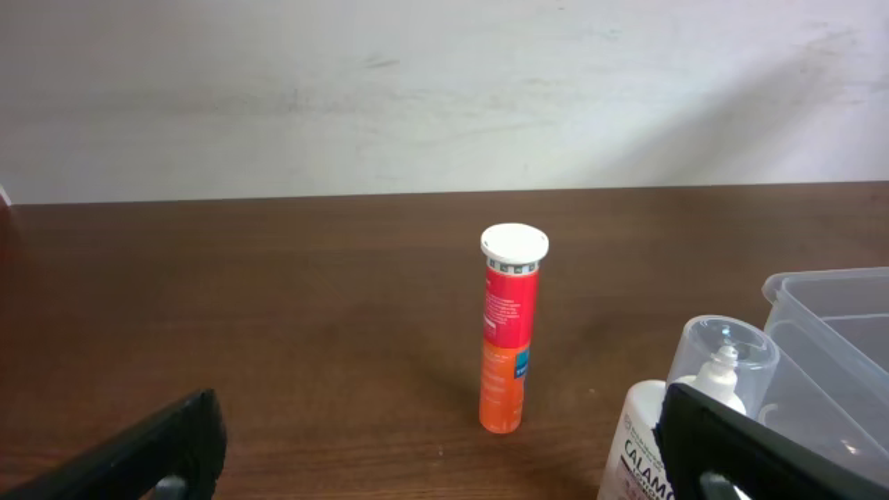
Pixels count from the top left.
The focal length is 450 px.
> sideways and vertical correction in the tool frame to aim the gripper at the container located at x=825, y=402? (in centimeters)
right: 20.4 cm, then down: 10.5 cm
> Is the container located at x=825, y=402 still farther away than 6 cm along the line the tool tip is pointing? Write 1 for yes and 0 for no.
1
